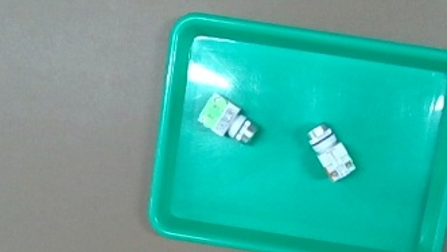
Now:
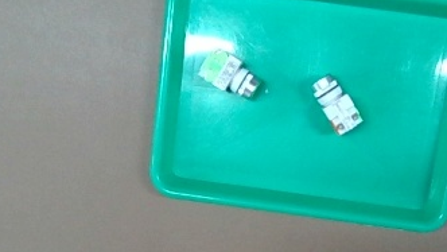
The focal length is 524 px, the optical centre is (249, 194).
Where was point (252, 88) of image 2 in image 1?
[249, 134]
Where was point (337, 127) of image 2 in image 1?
[331, 174]
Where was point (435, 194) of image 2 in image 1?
[425, 240]
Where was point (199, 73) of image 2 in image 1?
[199, 119]
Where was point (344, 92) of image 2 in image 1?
[338, 140]
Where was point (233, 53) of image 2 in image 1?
[232, 100]
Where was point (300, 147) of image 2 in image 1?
[295, 191]
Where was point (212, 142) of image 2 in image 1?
[209, 184]
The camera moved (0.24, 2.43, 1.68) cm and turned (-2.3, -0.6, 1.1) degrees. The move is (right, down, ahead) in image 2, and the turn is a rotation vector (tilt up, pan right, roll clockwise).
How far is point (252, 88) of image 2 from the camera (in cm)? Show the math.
Same point in image 1: (249, 134)
Lens distortion: small
With the camera's turn undone = (249, 134) rotated by (2.3, 0.6, -1.1) degrees = (253, 113)
Shift in y = 113 − 88 = 25 px
Pixels from centre = 113 − 194 = -81 px
Depth = (focal length × move down − pixels from centre × move ahead) / shift = (524 × 2.43 − (-81) × 1.68) / 25 = (1273.32 − (-136.08)) / 25 = 1409.4 / 25 = 56.4 cm
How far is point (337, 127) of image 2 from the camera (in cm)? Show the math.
Same point in image 1: (331, 174)
Lens distortion: small
With the camera's turn undone = (331, 174) rotated by (2.3, 0.6, -1.1) degrees = (336, 151)
Shift in y = 151 − 127 = 24 px
Pixels from centre = 151 − 194 = -43 px
Depth = (focal length × move down − pixels from centre × move ahead) / shift = (524 × 2.43 − (-43) × 1.68) / 24 = (1273.32 − (-72.24)) / 24 = 1345.56 / 24 = 56.1 cm
